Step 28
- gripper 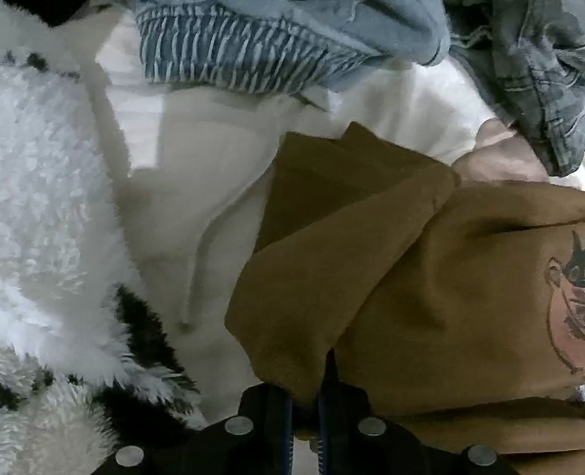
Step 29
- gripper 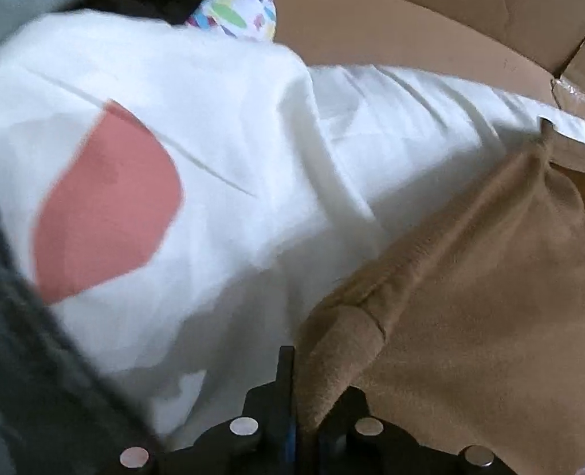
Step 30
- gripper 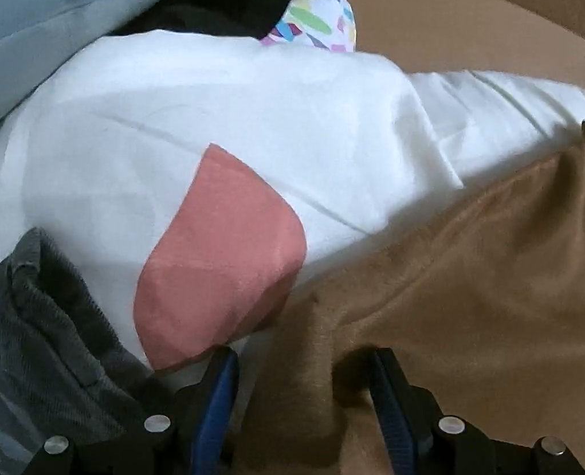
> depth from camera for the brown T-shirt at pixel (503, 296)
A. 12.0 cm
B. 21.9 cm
A
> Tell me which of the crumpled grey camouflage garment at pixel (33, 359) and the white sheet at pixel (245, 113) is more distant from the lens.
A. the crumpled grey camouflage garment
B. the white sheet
B
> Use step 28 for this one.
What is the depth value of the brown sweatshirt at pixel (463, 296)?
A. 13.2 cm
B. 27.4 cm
A
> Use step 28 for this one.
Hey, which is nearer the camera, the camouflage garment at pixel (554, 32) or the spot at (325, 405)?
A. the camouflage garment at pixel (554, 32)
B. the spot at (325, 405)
B
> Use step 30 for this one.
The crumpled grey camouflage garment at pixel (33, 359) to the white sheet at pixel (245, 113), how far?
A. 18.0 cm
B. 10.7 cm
B
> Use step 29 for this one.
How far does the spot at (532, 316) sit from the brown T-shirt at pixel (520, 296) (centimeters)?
1.2 cm
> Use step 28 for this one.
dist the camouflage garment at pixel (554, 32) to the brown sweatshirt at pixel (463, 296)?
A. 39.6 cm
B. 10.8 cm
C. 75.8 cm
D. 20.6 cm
D
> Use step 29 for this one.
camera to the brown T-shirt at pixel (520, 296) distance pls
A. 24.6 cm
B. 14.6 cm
B
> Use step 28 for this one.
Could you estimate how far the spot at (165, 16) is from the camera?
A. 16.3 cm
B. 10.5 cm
A
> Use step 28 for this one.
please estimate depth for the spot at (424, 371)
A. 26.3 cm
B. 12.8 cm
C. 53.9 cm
B
